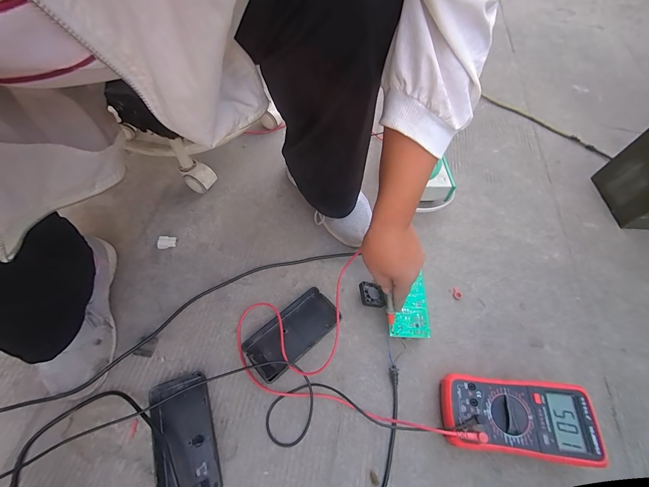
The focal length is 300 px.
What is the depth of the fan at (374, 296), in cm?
48.7
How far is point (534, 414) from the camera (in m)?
0.373
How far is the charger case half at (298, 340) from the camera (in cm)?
45.6
